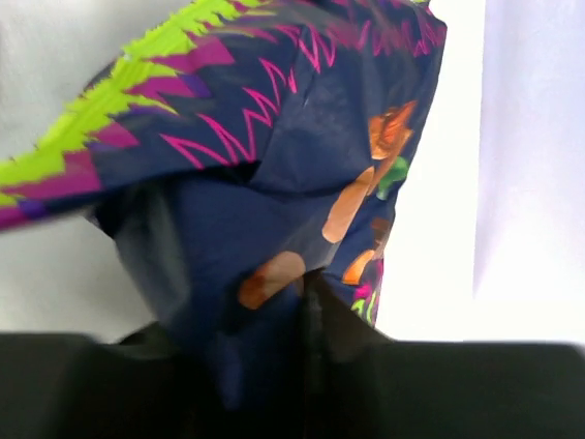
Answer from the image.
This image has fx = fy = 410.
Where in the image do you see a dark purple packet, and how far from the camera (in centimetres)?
(280,151), 9 cm

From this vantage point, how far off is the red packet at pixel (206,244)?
I can't see the red packet here.

